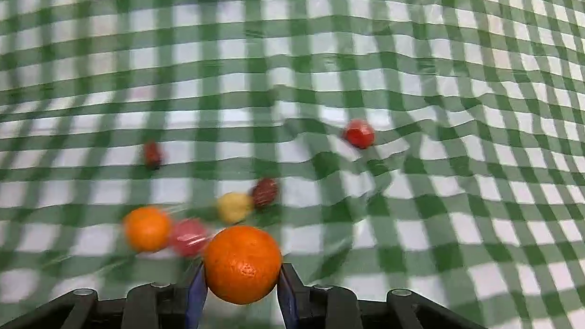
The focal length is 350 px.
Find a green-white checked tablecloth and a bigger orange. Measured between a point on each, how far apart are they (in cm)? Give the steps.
Green-white checked tablecloth: at (293, 12), depth ≈ 44.5 cm
Bigger orange: at (243, 264), depth ≈ 13.5 cm
Gap in the image plane ≈ 28.1 cm
Depth gap = 44.5 - 13.5 = 31.0 cm
Total distance = √(gap in the image plane² + depth gap²) = √(28.1² + 31.0²) = 41.8 cm
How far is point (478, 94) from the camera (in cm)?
40.7
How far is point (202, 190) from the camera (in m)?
0.327
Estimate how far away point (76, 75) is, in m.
0.456
